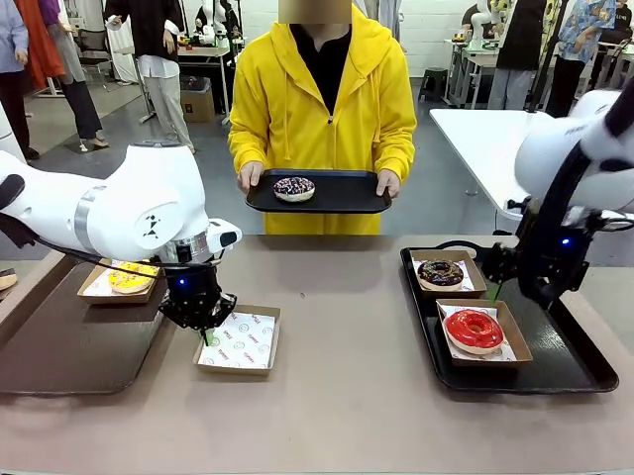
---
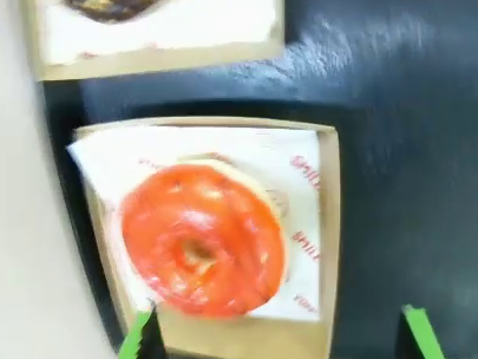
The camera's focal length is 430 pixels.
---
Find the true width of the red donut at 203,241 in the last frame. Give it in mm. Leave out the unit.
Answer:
92
